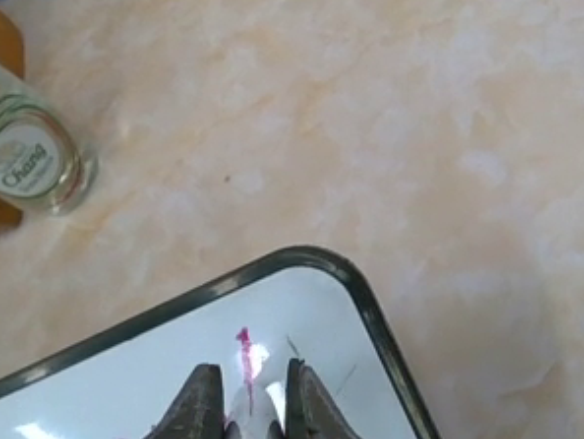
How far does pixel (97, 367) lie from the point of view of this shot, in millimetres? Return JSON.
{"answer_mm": 226}
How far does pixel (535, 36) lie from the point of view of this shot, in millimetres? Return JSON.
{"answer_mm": 373}
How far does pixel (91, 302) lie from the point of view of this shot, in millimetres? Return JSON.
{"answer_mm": 444}
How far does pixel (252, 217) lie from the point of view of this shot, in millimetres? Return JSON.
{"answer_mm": 411}
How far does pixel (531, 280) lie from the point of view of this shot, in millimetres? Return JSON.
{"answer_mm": 321}
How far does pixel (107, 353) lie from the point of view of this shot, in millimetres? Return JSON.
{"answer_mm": 225}
